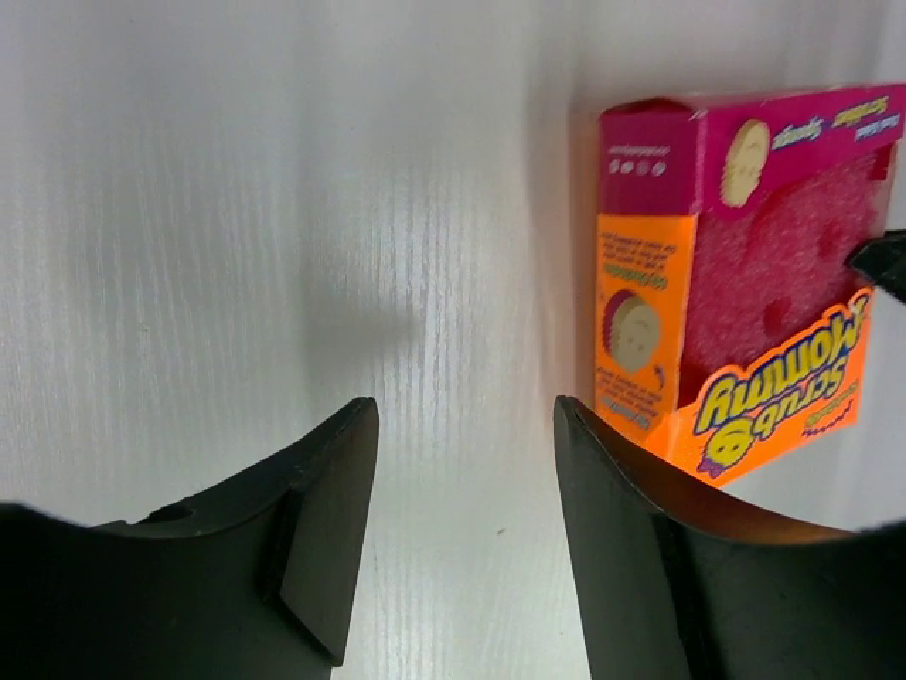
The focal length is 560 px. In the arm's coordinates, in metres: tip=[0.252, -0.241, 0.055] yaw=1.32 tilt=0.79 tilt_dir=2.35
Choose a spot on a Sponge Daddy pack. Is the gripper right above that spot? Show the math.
Sponge Daddy pack: pixel (738, 201)
Spot straight below the gripper: (409, 375)
Error right in the image ≈ 0.082 m
Error up in the image ≈ 0.055 m
Image right, in the arm's axes = (cos(yaw), sin(yaw)) = (cos(1.32), sin(1.32)) = (0.248, 0.969)
Image up, in the arm's axes = (-sin(yaw), cos(yaw)) = (-0.969, 0.248)
Move = error right × image right + error up × image up = 0.082 × (0.248, 0.969) + 0.055 × (-0.969, 0.248) = (-0.033, 0.093) m
Target = tip + move = (0.252, -0.241) + (-0.033, 0.093) = (0.219, -0.148) m
Distance to move = √((-0.033)² + 0.093²) = 0.099 m
Lined up (within 0.02 m)? 0.099 ≥ 0.02, so no
